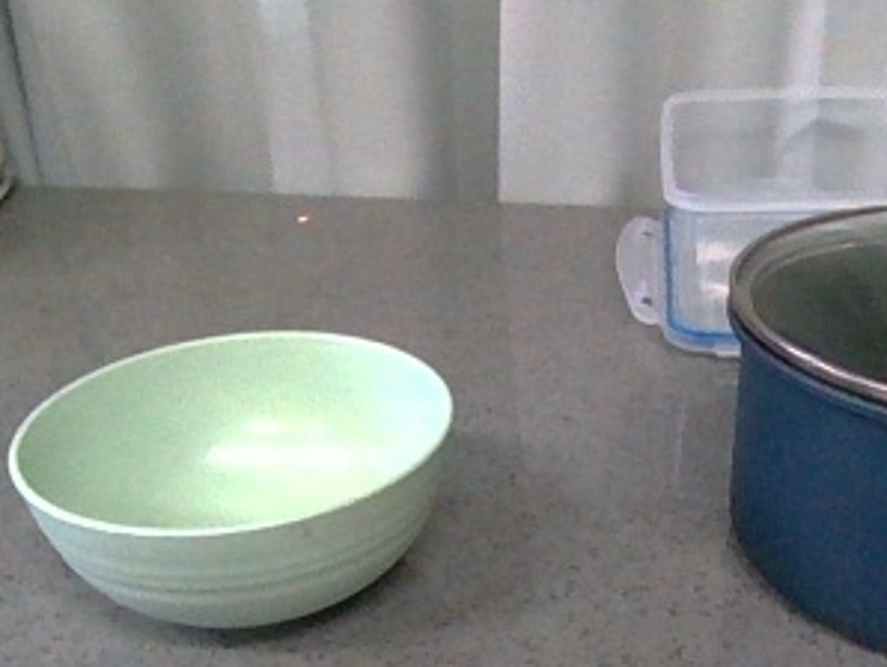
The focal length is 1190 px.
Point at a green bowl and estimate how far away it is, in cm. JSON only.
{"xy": [233, 483], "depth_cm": 41.9}
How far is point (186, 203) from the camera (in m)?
0.750
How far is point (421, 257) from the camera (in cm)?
66.0
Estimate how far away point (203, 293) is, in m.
0.618
